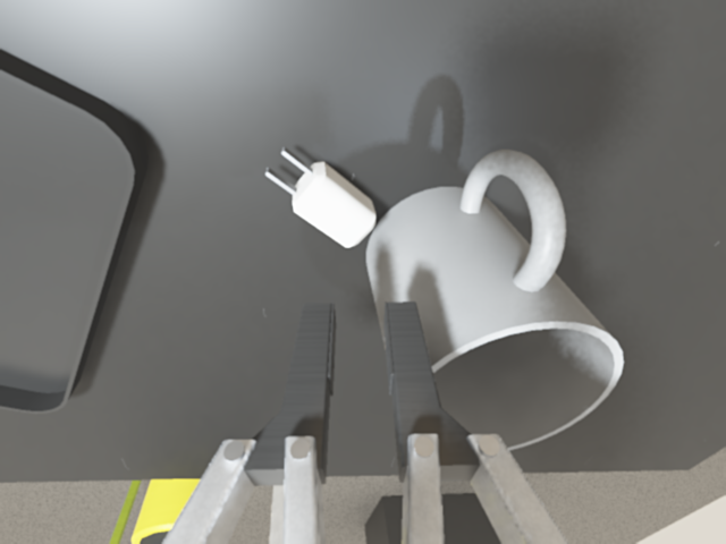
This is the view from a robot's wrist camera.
Can you tell me which is farther away, the point at (203, 220) or the point at (356, 52)? Reply in plain English.
Answer: I'd go with the point at (203, 220).
Can you tell me which is farther away, the mug at (492, 302) or the charger at (329, 202)? Reply in plain English.
Answer: I'd go with the charger.
Can you tell me which is farther away, the point at (509, 218) or the point at (340, 120)? Reply in plain English.
Answer: I'd go with the point at (509, 218).
Can you tell me which is farther away, the point at (90, 181) or the point at (48, 431)? Reply in plain English.
Answer: I'd go with the point at (48, 431).
depth of the point at (246, 173)
Reply in plain English.
Answer: Maybe 7.1 inches.
How much distance lies between the mug at (492, 302) and the charger at (329, 202), point to point? Reply in plain English.
Answer: They're about 3.3 inches apart.
